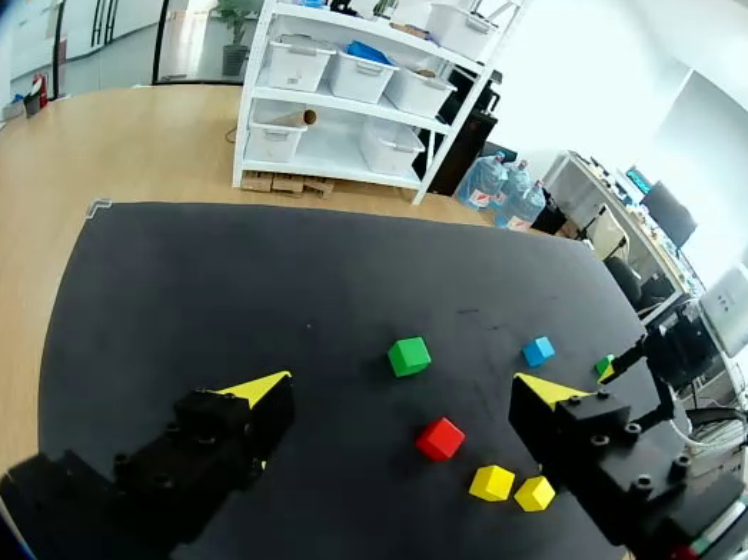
Which of the yellow cube near column 494, row 482 or the green cube near column 408, row 355 has the larger y coordinate if y increases upward in the image?
Answer:
the green cube
Which side of the green cube near column 408, row 355 needs a block so the end blue cube near column 538, row 350 can't slide sideways into it, left or right, from the camera's view?
Answer:
right
If the photo is trimmed a little at a time from the top, which of the yellow cube near column 494, row 482 or the end blue cube near column 538, row 350 gets cut off first?
Answer:
the end blue cube
Printed on a clear overhead transparency and flipped over, which side of the green cube near column 408, row 355 would the end blue cube near column 538, row 350 show up on, right or left?
Answer:
left
If a loop walks image rows from top to bottom, which of the end blue cube near column 538, row 350 or the red cube near column 442, row 436 does it hit first?
Answer:
the end blue cube
Compared with the end blue cube near column 538, row 350, does the red cube near column 442, row 436 need the focus ring turned more toward infinity?
Answer:
no
